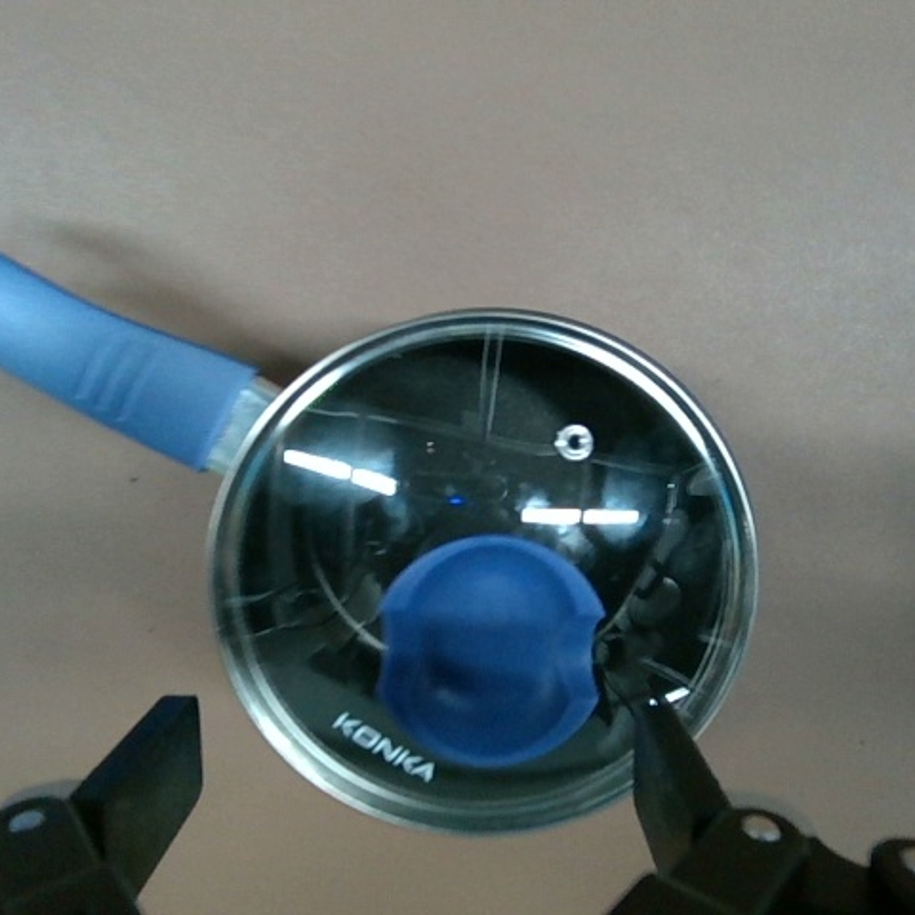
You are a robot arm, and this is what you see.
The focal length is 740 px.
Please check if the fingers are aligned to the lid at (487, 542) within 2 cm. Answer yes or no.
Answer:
no
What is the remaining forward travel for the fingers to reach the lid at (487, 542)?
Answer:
0.023 m
